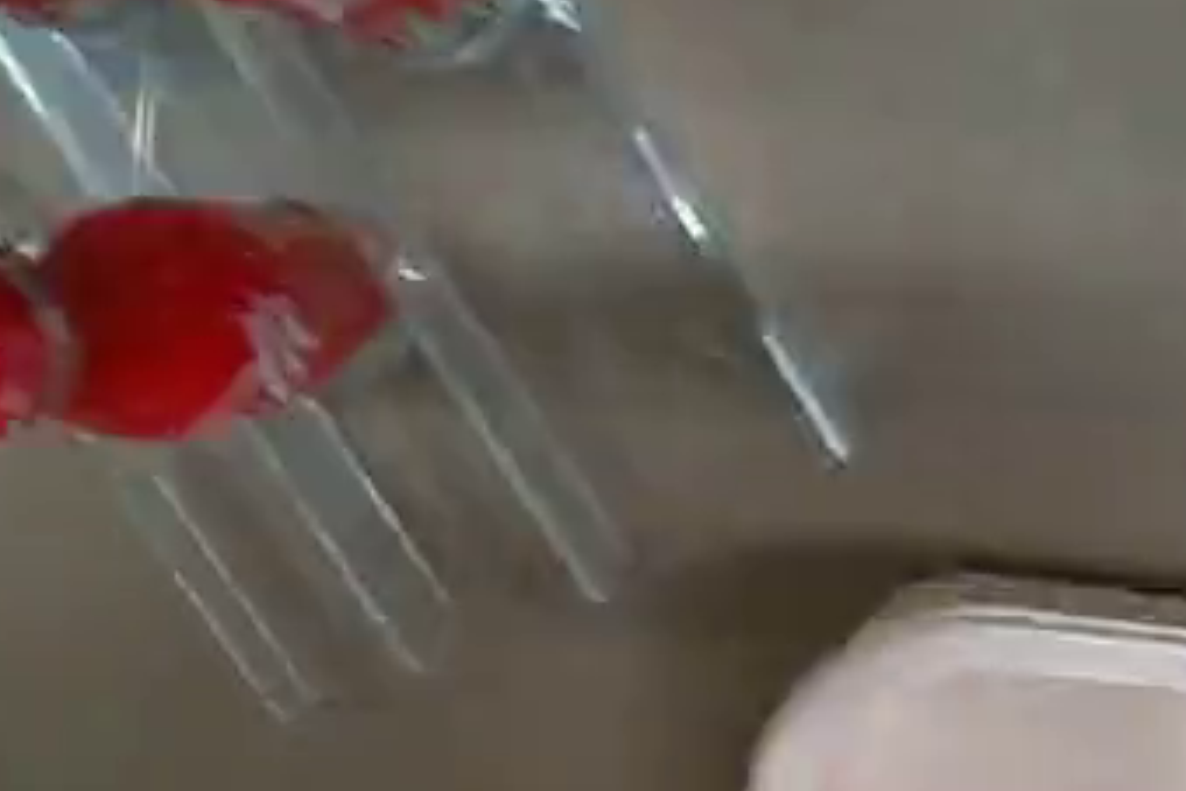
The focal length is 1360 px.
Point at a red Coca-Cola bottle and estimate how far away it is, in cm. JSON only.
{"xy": [162, 320], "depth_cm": 26.7}
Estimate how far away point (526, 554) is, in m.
0.497
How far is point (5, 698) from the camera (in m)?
0.526
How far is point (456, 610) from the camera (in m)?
0.503
